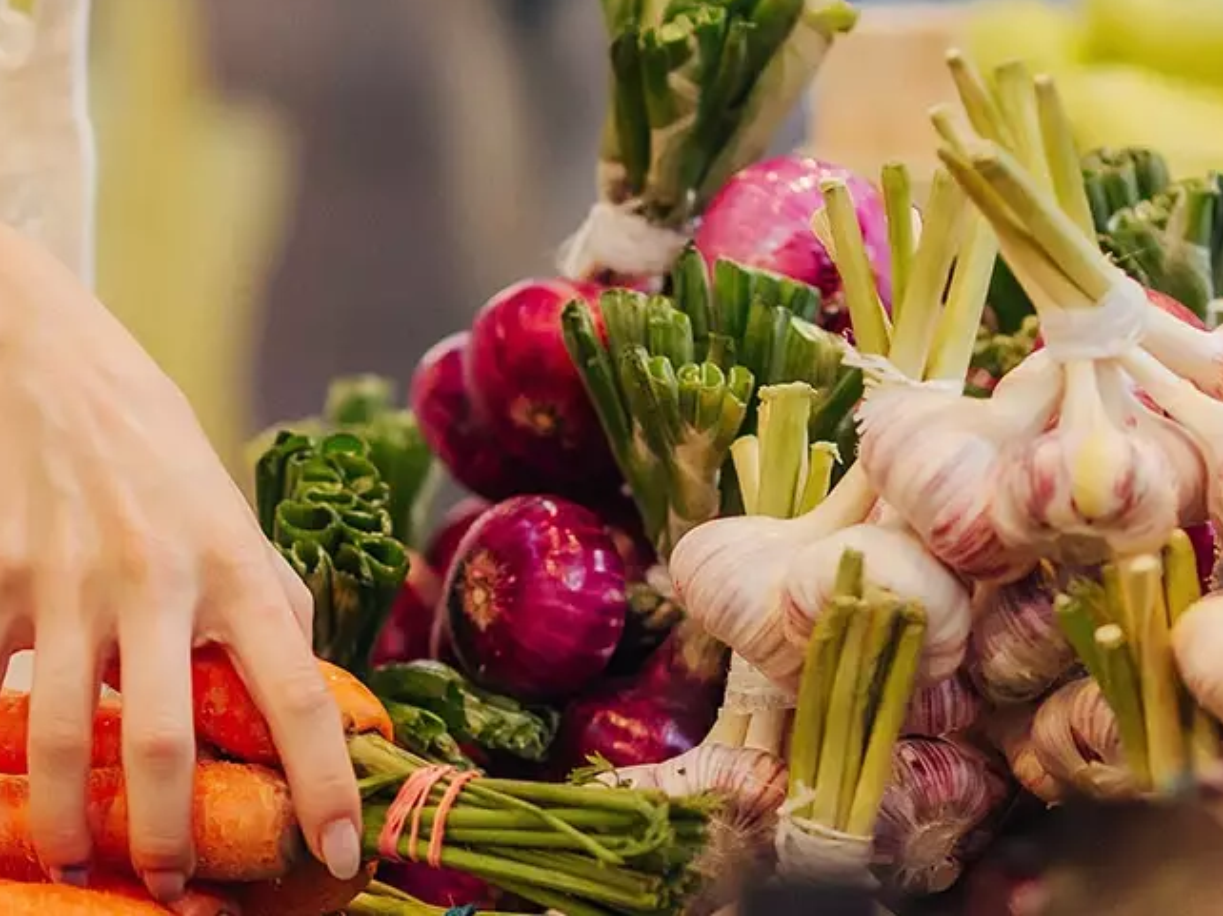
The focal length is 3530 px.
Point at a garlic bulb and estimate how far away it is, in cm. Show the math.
Pixel: (957, 463)
Opposite edges: (945, 387), (972, 577)
Span in the image = √((972 − 945)² + (577 − 387)²) = 192 px
True span ≈ 4.6 cm
Distance from the camera = focal length × true span ÷ span in the image = 3530 × 4.6 ÷ 192 = 84.6 cm
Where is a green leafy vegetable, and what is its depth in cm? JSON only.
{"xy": [701, 67], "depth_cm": 106.0}
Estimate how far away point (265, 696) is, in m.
0.858
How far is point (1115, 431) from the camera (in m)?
0.829
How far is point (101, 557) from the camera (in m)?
0.848
